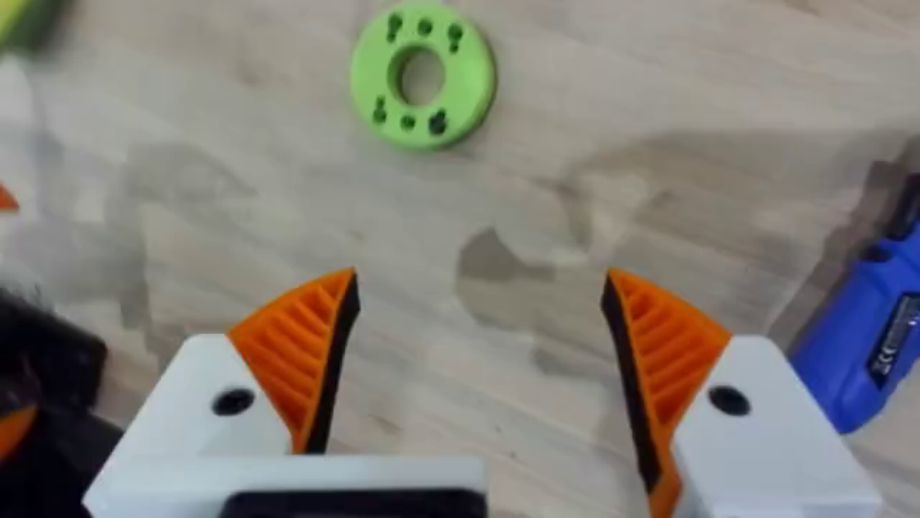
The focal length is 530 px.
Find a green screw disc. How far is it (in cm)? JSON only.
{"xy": [417, 28], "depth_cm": 32.6}
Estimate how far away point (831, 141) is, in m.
0.301
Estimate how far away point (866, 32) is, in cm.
28.8
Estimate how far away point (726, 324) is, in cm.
33.0
